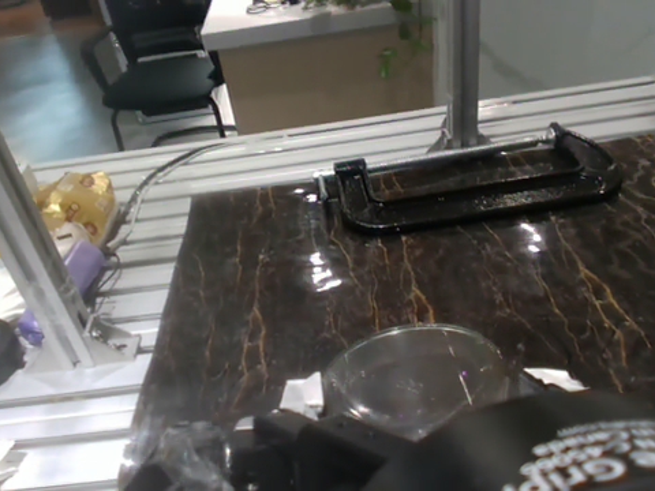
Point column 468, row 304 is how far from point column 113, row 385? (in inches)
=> About 12.1 inches.
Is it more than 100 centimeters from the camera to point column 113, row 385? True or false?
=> False.
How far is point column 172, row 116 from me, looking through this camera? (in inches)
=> About 125.8 inches.
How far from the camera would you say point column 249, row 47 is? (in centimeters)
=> About 185.0 centimeters.
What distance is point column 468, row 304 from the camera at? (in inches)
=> About 21.0 inches.
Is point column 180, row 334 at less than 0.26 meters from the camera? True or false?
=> False.
